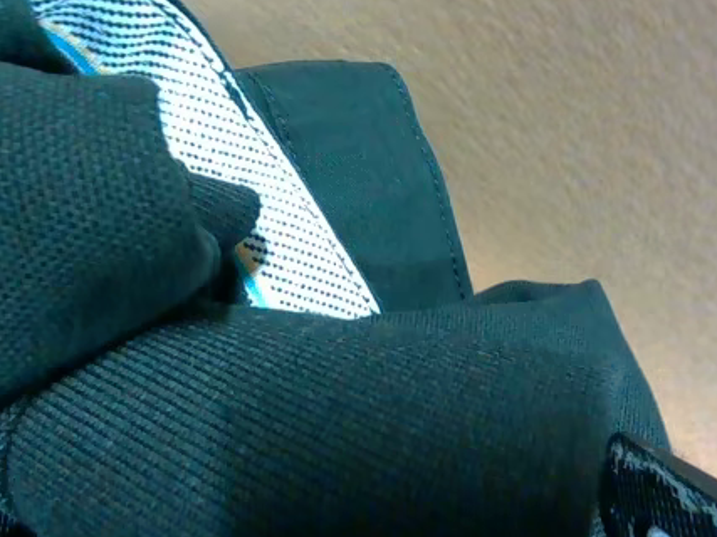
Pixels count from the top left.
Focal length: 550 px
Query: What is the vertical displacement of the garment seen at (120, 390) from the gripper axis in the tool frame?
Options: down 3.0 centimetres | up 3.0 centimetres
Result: up 3.0 centimetres
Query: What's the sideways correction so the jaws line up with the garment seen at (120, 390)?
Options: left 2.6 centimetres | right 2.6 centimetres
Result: left 2.6 centimetres
